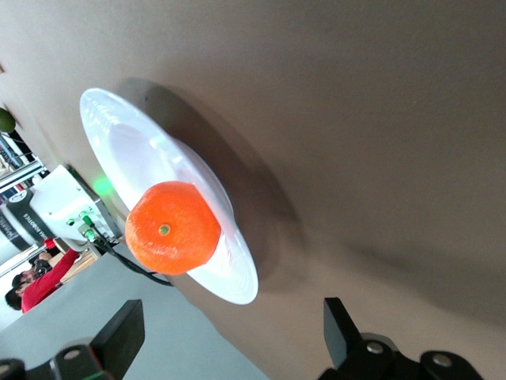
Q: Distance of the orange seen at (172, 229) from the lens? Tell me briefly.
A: Estimated at 216 millimeters.
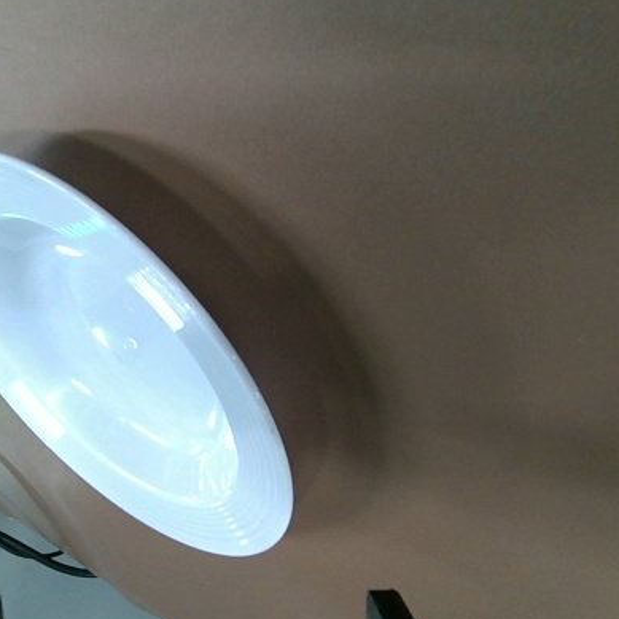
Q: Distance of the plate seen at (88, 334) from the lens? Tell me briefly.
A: Estimated at 311 millimeters.
